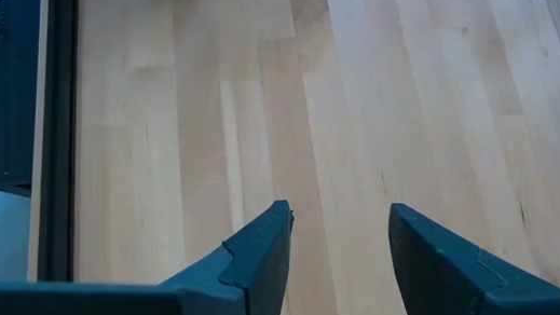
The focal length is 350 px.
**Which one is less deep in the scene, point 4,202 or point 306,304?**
point 306,304

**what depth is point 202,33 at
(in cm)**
about 42.9 centimeters

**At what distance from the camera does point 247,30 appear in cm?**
about 43.4 centimeters

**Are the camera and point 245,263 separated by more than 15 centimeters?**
no

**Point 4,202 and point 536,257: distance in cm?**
about 134.1 centimeters

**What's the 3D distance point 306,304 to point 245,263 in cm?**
about 30.7 centimeters

